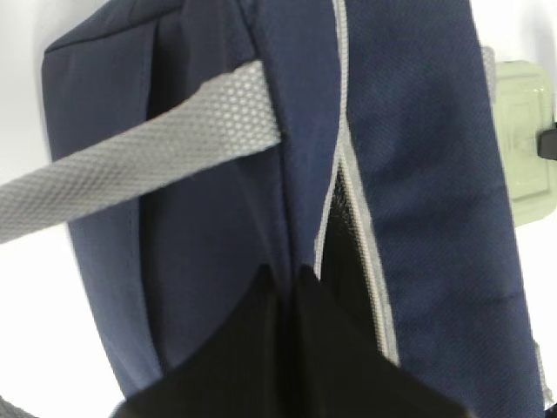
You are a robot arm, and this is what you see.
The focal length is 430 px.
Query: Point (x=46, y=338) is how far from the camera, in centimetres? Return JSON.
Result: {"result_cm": 27.2}
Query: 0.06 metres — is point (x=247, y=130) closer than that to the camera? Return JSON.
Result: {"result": false}
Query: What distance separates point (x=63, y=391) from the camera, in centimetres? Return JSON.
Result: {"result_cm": 27.7}
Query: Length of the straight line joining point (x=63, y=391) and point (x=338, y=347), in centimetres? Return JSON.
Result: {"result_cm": 26.8}
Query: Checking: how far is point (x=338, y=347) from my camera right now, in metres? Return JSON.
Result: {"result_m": 0.077}
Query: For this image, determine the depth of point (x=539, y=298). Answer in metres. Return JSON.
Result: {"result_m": 0.456}
